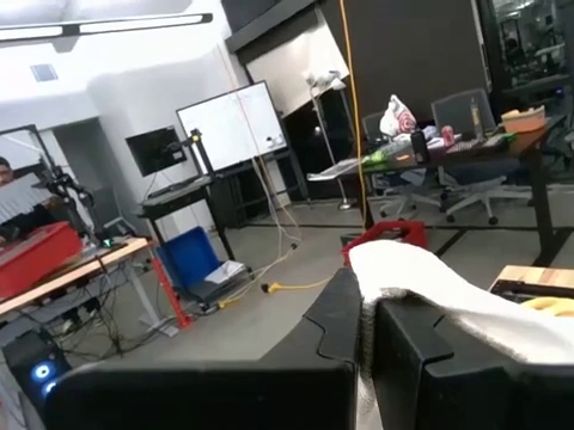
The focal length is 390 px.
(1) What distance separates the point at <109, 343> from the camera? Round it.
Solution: roughly 12 feet
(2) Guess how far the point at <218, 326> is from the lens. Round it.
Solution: roughly 11 feet
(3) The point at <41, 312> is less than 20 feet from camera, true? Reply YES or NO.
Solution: YES
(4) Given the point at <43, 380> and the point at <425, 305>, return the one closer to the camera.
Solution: the point at <425, 305>
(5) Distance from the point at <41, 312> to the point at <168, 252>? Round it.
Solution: roughly 4 feet
